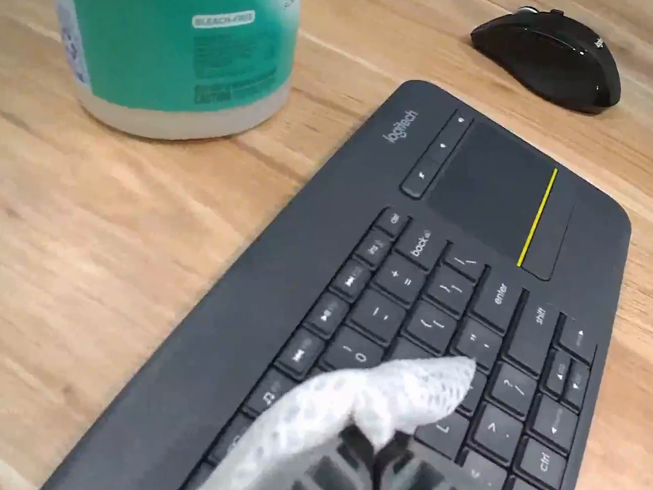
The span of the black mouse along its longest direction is 9.6 cm.
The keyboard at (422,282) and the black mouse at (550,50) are 20.7 cm apart.
